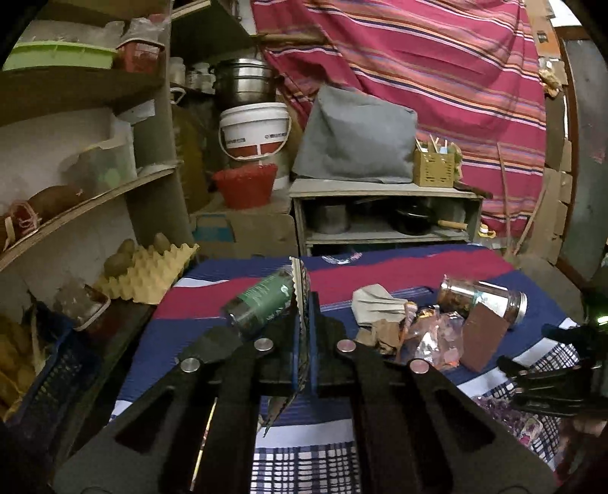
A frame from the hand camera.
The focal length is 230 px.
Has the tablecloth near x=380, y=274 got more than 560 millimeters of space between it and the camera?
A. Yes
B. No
B. No

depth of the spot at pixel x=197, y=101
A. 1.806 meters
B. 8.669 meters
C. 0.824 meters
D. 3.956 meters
C. 0.824 meters

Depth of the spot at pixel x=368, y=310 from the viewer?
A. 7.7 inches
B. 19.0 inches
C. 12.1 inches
C. 12.1 inches

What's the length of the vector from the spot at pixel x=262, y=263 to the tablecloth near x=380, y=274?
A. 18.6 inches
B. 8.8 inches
B. 8.8 inches

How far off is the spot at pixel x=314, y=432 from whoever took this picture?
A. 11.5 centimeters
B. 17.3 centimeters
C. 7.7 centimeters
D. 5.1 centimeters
B. 17.3 centimeters

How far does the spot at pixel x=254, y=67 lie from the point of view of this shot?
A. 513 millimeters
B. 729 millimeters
B. 729 millimeters

